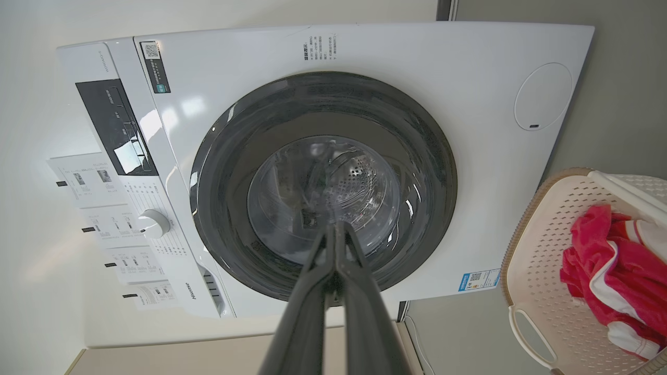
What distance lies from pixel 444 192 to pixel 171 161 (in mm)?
516

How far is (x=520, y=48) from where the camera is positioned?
0.404 m

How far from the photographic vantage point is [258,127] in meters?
0.414

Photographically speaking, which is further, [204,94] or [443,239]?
[443,239]

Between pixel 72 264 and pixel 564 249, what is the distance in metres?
2.080

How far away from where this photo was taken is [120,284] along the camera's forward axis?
1.443 meters

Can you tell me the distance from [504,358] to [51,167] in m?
1.893

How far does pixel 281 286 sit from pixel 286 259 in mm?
64

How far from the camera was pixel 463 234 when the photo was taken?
0.601m

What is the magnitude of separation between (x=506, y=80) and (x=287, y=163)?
41.4cm

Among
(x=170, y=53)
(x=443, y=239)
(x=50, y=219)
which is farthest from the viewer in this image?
(x=50, y=219)

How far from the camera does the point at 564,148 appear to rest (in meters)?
0.512

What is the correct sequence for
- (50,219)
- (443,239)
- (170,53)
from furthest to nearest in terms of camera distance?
(50,219) > (443,239) > (170,53)

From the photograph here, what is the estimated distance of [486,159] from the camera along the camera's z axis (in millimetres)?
504

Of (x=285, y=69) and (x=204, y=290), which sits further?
(x=204, y=290)

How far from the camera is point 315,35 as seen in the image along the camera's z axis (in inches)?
14.34

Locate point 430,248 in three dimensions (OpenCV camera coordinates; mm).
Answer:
(213, 90, 569)

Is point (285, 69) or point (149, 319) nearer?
point (285, 69)

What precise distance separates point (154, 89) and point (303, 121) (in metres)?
0.244

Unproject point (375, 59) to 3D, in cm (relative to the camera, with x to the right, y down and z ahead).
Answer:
(6.4, -22.8, 39.0)

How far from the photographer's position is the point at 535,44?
403mm

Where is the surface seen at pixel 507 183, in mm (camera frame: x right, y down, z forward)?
(369, -53, 541)

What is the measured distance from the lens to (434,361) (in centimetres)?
135.1
